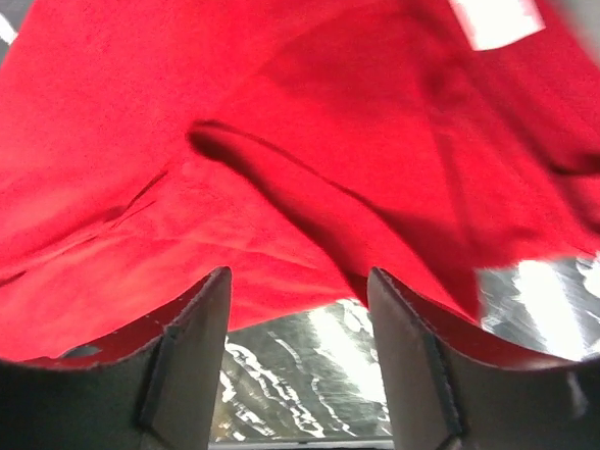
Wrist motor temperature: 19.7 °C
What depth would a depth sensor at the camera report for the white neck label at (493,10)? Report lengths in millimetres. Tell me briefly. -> 145 millimetres.
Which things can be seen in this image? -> The image shows a piece of fabric, a white tag-like patch, a shiny surface beneath the fabric, and two gripper fingers.
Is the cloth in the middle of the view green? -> No, it is red.
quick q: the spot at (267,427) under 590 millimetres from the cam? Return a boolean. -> true
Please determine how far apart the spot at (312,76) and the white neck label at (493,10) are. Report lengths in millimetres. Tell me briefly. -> Estimated: 75 millimetres.
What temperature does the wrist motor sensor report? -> 19.7 °C.
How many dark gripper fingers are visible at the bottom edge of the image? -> Two.
